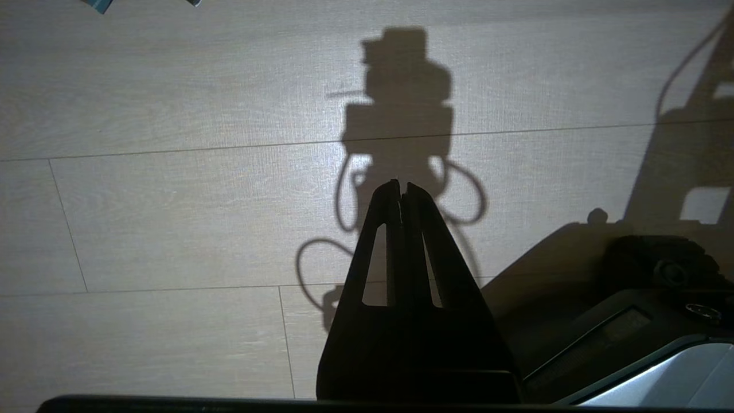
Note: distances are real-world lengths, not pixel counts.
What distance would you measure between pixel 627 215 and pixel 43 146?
77.9cm

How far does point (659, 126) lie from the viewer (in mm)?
460

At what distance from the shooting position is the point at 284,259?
0.522m

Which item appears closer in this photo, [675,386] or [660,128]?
[675,386]

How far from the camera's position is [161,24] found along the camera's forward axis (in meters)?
0.444

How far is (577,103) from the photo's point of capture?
0.455 meters

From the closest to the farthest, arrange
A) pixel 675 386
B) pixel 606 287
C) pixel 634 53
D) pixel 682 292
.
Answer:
pixel 675 386 → pixel 682 292 → pixel 634 53 → pixel 606 287

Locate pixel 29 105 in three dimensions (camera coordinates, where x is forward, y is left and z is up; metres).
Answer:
(0.475, 0.434, 0.134)

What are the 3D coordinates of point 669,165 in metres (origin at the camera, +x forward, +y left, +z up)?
(0.473, -0.384, 0.056)

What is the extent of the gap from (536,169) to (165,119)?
0.479 metres

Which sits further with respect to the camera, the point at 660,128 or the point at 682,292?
the point at 660,128

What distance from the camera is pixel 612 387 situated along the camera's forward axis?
27.7 cm

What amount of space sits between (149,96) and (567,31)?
513 millimetres

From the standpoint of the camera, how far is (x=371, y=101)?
1.514 feet

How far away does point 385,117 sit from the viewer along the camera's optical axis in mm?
466

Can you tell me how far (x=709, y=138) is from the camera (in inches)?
18.22

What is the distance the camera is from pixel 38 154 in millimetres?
493

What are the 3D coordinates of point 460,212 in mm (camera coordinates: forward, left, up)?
(497, -122, -4)

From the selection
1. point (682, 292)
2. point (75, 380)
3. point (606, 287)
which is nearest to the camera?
point (682, 292)

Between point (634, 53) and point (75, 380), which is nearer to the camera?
point (634, 53)

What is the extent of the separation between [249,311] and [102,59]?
0.379 metres

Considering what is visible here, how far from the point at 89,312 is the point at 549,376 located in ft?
2.048

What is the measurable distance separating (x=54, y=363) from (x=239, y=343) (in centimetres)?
30.6
